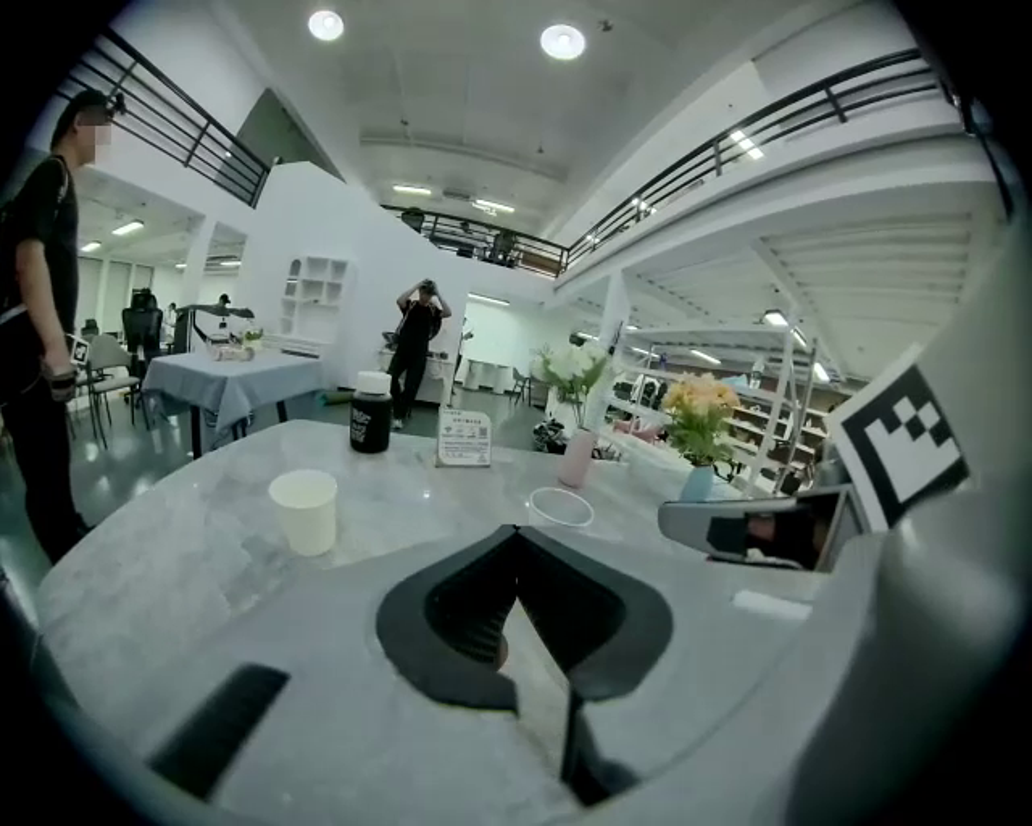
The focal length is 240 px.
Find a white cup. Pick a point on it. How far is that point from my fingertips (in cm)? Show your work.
Where the fingertips would meet: pixel (533, 519), depth ≈ 11.0 cm
White cup: pixel (553, 505), depth ≈ 28.8 cm
Forward = object depth − fingertip depth = 28.8 − 11.0 = 17.8 cm
Right of the fingertips ≈ 3.8 cm
Down from the fingertips ≈ 6.9 cm
Total distance = √(forward² + right² + down²) = √(17.8² + 3.8² + 6.9²) = 19.5 cm
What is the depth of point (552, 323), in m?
5.445
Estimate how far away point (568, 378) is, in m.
0.432
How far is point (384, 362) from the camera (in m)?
2.827
